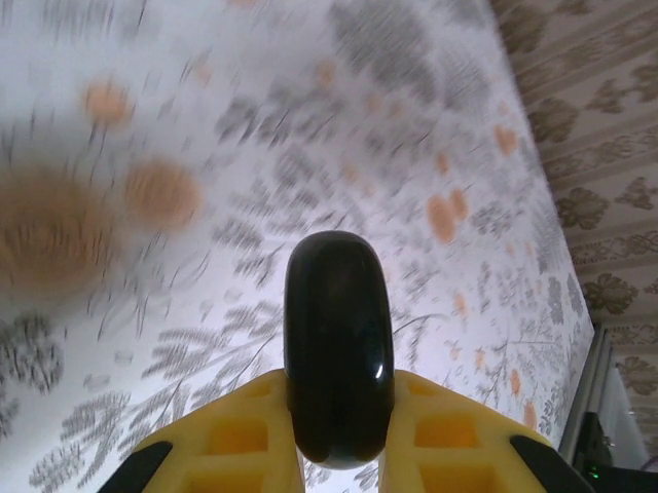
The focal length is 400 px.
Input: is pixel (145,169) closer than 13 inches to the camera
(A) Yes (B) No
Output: A
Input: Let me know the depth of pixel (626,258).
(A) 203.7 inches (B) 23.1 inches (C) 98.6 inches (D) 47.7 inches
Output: B
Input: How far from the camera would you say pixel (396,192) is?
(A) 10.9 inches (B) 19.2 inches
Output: A
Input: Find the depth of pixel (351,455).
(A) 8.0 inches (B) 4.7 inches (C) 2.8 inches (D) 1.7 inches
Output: C
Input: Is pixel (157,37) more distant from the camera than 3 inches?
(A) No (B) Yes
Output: B
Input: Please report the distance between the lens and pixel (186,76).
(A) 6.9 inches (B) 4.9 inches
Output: A
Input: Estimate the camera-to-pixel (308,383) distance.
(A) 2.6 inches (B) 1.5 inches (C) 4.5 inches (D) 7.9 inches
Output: A
